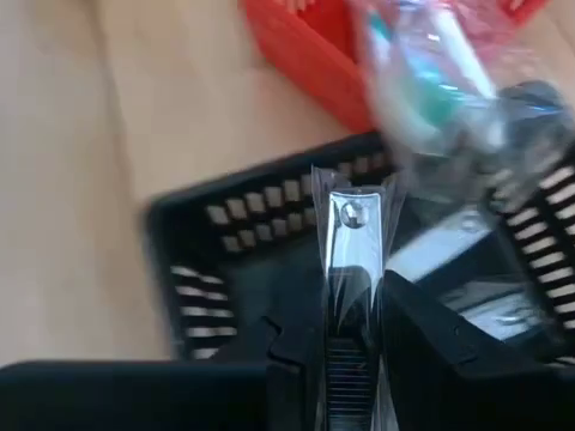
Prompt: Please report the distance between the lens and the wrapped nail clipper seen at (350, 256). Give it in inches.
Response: Roughly 4.2 inches.

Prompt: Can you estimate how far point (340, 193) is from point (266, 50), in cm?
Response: Roughly 11.8 centimetres in a straight line.

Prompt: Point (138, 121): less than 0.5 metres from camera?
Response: yep

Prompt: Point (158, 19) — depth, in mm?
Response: That's 224 millimetres.

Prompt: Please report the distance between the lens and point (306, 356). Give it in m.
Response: The depth is 0.066 metres.

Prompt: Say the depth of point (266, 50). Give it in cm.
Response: 20.3 centimetres.

